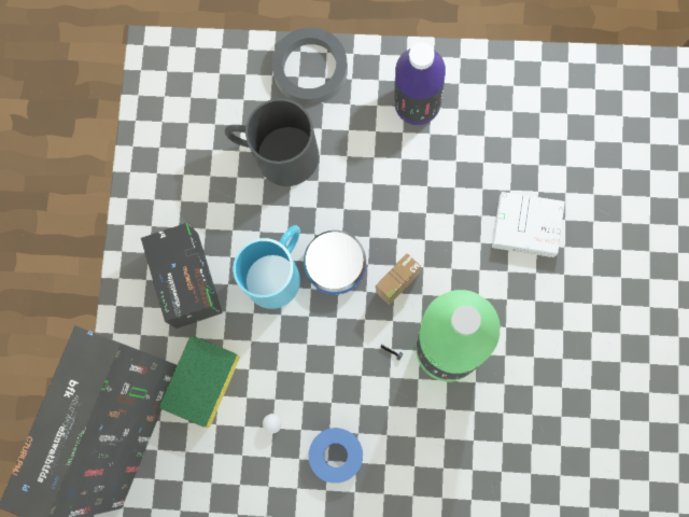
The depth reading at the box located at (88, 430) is 1.04 meters.
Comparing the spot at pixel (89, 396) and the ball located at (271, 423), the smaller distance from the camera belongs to the spot at pixel (89, 396).
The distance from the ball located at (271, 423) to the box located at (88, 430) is 0.31 meters.
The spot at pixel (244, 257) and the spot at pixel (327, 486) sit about 0.32 meters from each other.
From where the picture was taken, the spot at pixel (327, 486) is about 1.30 meters away.
